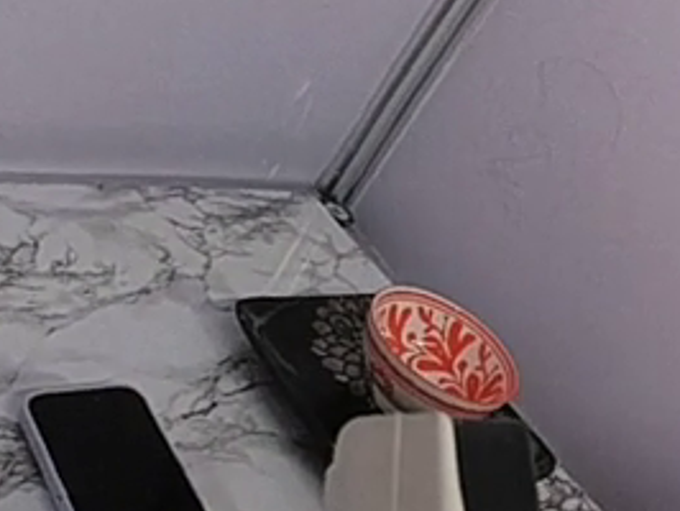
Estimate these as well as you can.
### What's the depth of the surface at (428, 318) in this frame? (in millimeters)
Around 615 millimeters.

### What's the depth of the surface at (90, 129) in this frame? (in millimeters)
Around 646 millimeters.

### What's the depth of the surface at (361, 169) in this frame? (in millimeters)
Around 869 millimeters.

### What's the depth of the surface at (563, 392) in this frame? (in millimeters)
Around 736 millimeters.

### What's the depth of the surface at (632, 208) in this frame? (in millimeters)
Around 692 millimeters.

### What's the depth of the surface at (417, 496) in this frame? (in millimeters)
Around 76 millimeters.

